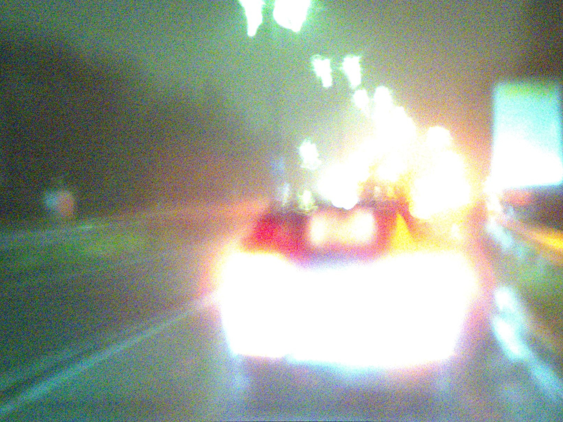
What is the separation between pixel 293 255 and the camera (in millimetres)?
8061

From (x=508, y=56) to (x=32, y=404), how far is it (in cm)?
3285

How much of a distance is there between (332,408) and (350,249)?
3.58ft

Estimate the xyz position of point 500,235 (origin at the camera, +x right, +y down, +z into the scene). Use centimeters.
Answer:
(728, 83, 4002)

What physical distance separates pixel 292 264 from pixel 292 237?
263 mm

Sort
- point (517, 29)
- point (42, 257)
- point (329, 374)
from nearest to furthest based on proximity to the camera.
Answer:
point (329, 374), point (42, 257), point (517, 29)

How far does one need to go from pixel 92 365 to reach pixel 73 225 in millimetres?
49109

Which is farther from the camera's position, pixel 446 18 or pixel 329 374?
pixel 446 18

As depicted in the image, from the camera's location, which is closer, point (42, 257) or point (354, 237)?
point (354, 237)

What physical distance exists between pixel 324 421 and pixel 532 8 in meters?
33.2

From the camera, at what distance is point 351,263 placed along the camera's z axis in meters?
8.00

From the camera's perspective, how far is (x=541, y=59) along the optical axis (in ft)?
130

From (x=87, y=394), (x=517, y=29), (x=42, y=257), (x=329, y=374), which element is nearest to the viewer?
(x=329, y=374)

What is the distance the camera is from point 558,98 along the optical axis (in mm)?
39548

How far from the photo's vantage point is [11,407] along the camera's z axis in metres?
8.79

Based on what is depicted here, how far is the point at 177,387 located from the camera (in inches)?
379

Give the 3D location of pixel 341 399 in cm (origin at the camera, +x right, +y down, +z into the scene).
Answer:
(40, 124, 799)

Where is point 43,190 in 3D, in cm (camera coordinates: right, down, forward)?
(-1245, -106, 6324)

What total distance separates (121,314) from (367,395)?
25.1 ft

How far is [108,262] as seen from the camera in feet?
86.1

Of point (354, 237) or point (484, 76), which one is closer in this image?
point (354, 237)

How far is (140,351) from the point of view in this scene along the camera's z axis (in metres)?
11.6

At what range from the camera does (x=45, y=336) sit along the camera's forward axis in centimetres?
1310
